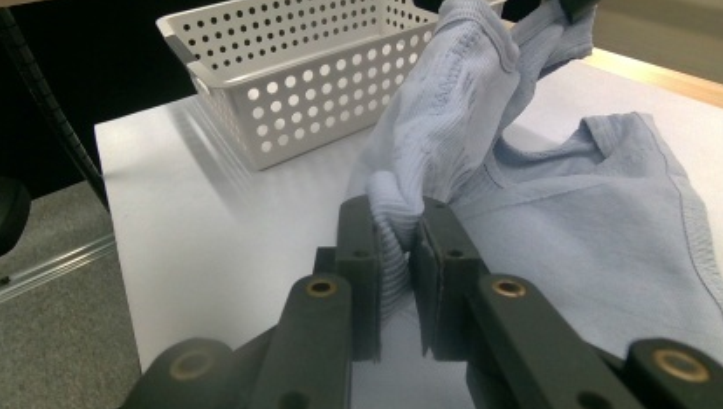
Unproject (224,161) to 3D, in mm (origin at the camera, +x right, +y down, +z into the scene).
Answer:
(-122, -38, 336)

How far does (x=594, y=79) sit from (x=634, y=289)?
0.931 feet

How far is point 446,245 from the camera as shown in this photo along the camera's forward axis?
80 mm

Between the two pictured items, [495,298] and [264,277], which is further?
[264,277]

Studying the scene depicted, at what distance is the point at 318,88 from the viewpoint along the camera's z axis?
0.985 ft

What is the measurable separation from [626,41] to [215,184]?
1510 millimetres

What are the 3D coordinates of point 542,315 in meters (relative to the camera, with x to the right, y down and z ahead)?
(0.030, 0.018, 0.062)

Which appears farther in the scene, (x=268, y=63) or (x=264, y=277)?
(x=268, y=63)

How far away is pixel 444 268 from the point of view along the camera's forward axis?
75 mm

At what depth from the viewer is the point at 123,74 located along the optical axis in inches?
41.30

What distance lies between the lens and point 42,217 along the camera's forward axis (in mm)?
1351

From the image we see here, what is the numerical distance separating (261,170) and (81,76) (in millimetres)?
1012

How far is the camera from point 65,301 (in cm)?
108.1

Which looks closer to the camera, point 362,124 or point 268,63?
point 362,124

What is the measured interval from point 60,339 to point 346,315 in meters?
1.27

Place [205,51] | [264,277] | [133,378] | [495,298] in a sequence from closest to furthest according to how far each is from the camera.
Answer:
[495,298], [264,277], [205,51], [133,378]

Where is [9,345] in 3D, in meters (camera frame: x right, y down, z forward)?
(-0.936, 0.374, 0.996)

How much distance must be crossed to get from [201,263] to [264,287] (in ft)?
0.17

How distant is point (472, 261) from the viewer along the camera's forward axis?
75mm

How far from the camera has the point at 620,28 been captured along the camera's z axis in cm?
128.5

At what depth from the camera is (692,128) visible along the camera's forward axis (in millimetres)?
328

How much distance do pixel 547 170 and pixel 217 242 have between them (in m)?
0.25

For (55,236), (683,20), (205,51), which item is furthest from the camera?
(55,236)
